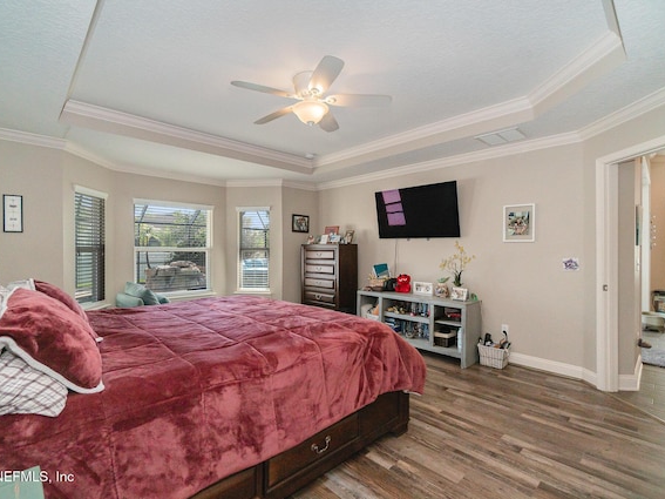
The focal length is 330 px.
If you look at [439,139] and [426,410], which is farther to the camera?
[439,139]

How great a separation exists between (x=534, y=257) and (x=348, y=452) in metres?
2.93

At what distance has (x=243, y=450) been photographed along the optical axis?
4.94 feet

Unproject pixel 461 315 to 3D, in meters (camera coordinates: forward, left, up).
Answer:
(3.81, -1.47, -0.75)

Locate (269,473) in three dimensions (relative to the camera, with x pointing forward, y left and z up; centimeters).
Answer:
(163, 32, -112)

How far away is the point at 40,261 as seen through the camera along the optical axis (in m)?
3.28

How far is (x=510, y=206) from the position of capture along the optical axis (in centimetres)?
384

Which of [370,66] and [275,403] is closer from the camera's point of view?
[275,403]

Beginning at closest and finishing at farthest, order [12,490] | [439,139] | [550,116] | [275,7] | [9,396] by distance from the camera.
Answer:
[12,490]
[9,396]
[275,7]
[550,116]
[439,139]

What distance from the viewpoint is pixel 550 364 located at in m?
3.58

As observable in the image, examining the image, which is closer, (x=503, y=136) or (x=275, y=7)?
(x=275, y=7)

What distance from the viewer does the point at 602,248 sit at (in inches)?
124

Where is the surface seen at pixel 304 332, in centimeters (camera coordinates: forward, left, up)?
(211, 19, -54)

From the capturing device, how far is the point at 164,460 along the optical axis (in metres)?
1.27

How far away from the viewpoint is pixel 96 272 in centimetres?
415

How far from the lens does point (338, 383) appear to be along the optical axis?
6.44 ft

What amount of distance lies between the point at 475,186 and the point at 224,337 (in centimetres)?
348

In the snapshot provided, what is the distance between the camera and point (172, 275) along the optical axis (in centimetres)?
499

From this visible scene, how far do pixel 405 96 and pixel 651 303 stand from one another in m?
6.15

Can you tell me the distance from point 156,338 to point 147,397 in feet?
2.35

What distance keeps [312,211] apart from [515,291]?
11.4 feet

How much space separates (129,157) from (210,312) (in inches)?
105

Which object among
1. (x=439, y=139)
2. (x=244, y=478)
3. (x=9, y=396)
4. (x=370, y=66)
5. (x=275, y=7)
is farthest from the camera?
(x=439, y=139)
